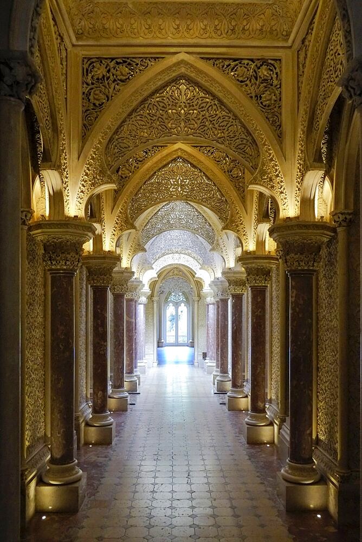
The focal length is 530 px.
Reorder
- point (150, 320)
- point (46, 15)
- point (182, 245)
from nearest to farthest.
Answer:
point (46, 15), point (182, 245), point (150, 320)

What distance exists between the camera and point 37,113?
5.04 meters

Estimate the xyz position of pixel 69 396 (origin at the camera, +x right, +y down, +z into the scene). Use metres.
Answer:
(-1.25, 1.40, 5.92)

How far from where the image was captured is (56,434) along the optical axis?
231 inches

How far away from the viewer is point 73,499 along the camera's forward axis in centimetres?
576

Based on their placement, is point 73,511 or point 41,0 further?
point 73,511

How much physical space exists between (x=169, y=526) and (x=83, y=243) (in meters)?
3.20

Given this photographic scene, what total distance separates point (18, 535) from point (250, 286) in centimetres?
640

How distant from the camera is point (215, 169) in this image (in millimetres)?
8820

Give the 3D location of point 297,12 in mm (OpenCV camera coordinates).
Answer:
(1232, -2736, 5633)

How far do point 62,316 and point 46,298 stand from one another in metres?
0.66

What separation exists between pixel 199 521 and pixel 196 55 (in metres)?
5.07

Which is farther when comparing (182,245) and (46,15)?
(182,245)

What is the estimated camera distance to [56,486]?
5.73 metres

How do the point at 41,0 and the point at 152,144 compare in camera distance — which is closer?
the point at 41,0

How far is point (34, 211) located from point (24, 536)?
11.3 feet

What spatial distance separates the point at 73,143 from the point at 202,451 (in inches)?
204

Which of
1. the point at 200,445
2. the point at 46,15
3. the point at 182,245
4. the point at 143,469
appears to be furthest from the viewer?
the point at 182,245

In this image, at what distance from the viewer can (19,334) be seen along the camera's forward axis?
3.24 meters

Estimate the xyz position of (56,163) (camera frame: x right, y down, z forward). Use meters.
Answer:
(-1.32, -1.13, 5.62)

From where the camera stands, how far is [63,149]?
228 inches

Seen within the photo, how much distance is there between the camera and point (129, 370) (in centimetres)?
1420

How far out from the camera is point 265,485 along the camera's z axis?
6.72 metres
